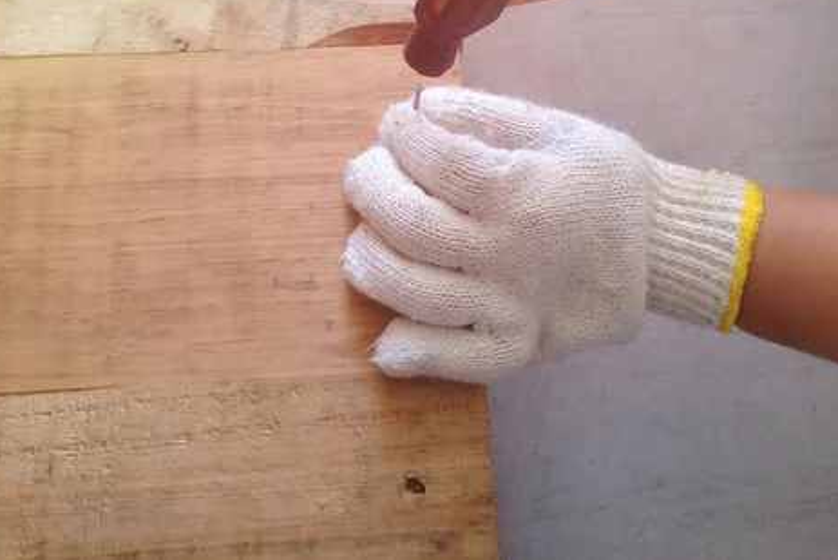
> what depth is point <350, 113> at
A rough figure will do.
699 millimetres
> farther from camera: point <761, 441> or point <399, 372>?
Point <761, 441>
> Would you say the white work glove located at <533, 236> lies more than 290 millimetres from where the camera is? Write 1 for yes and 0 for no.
1
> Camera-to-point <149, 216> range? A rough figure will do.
675 millimetres
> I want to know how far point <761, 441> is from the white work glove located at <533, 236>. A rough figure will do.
292 millimetres
